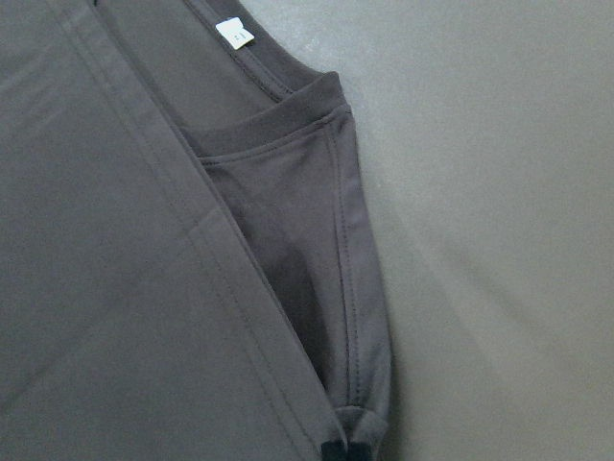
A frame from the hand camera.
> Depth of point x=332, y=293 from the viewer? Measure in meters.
0.195 m
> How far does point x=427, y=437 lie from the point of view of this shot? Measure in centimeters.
18.1 cm
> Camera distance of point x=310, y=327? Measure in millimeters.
192 mm
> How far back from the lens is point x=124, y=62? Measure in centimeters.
24.4 cm
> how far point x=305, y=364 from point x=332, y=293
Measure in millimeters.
33 mm
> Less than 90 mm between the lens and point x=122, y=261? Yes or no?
no
